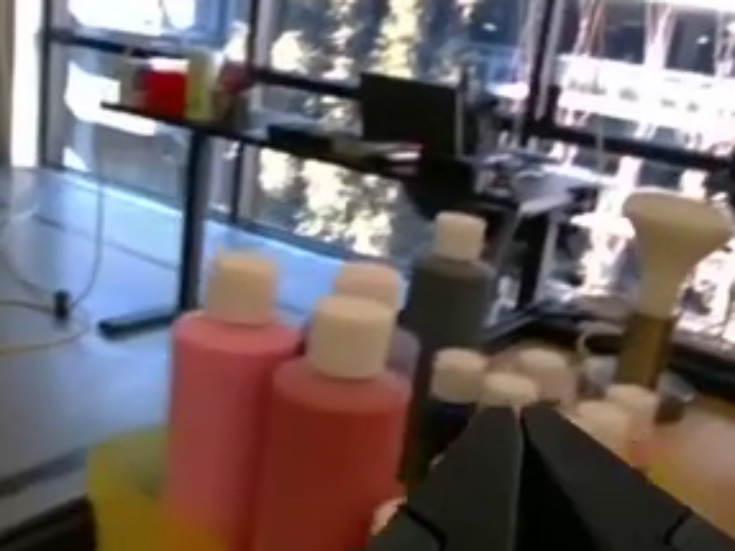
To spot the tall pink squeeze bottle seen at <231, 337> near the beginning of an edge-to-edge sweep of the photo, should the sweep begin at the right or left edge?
Left.
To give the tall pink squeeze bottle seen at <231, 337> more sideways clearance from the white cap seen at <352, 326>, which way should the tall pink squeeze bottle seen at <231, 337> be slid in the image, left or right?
Left.
